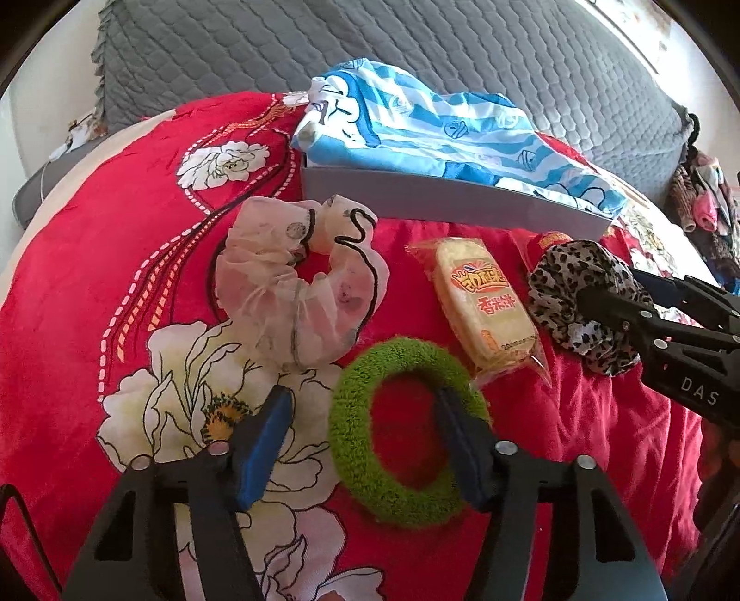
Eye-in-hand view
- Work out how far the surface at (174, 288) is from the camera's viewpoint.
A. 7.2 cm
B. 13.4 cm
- B
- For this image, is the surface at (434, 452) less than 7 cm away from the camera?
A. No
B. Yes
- A
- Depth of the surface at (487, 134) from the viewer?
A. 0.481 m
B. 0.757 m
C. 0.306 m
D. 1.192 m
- C
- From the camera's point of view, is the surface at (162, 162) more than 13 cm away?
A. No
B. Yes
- B
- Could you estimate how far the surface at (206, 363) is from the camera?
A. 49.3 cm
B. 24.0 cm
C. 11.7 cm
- C
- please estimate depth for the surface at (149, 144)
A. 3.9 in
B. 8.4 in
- B
